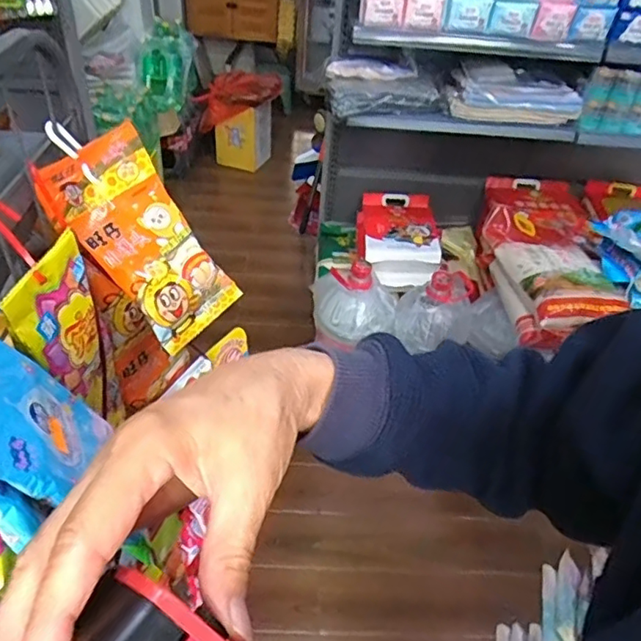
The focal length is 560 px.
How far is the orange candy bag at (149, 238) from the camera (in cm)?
41.1
